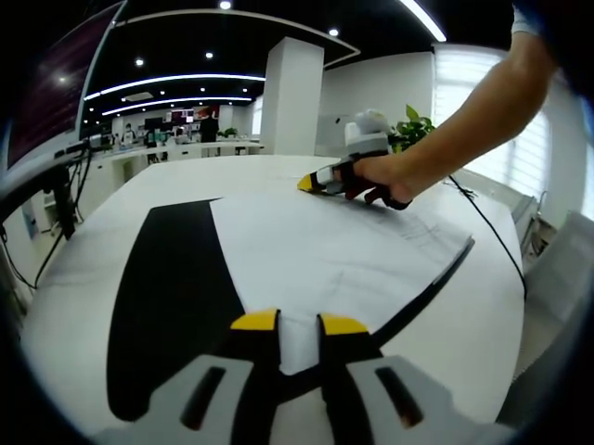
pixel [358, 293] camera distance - 5 inches
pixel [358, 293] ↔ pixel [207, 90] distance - 287 inches
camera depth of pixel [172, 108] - 194 inches
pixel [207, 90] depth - 195 inches
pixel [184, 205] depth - 11 inches
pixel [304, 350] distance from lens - 4 inches
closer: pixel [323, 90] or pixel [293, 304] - pixel [293, 304]
